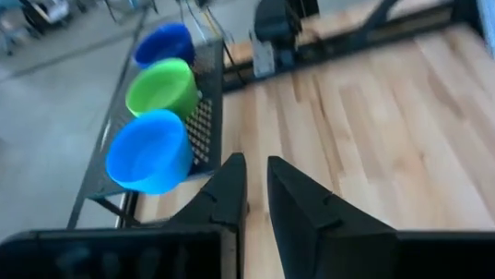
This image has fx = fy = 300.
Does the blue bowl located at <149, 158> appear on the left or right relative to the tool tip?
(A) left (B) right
(A)
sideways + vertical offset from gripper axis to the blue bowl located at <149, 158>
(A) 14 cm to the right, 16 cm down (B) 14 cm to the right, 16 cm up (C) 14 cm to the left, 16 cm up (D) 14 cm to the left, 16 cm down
(D)
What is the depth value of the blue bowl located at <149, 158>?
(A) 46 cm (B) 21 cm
(A)
